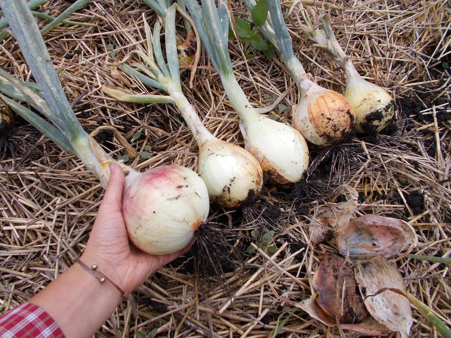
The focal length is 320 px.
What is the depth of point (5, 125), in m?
0.42
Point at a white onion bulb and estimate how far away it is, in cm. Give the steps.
Pixel: (222, 162)
Opposite edges: (171, 92), (246, 198)
Span in pixels = √((246 - 171)² + (198 - 92)²) = 130 px
True span ≈ 15.1 cm
Depth = focal length · true span / span in pixels = 320 · 15.1 / 130 = 37.2 cm
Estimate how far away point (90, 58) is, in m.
0.48
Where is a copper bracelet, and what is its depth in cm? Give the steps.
Pixel: (100, 275)
Opposite edges: (76, 258), (126, 294)
Span in pixels = √((126 - 76)² + (294 - 258)²) = 62 px
True span ≈ 6.0 cm
Depth = focal length · true span / span in pixels = 320 · 6.0 / 62 = 31.0 cm
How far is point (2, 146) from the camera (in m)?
0.42
